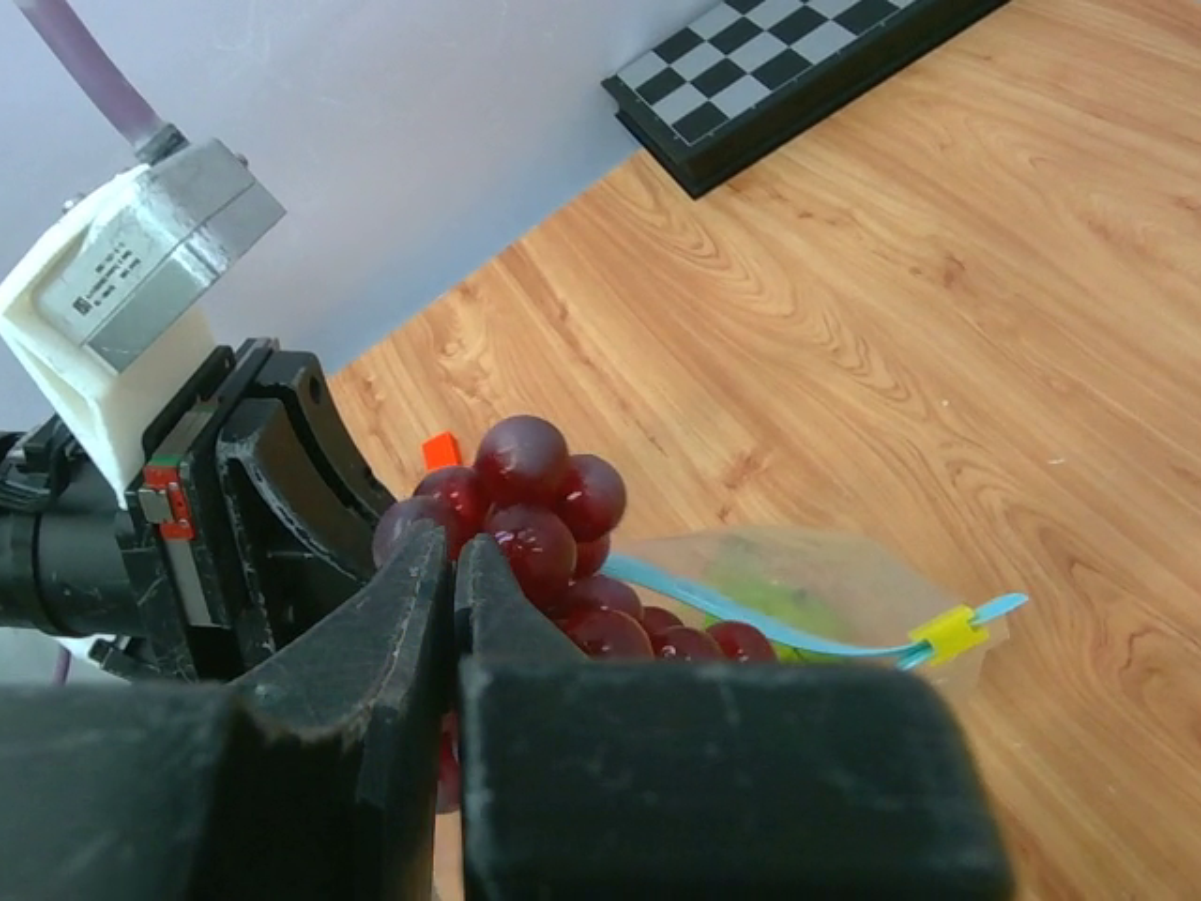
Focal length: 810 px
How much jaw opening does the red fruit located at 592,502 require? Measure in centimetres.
1.5 cm.
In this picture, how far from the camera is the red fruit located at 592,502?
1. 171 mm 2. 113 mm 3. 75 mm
1. 171 mm
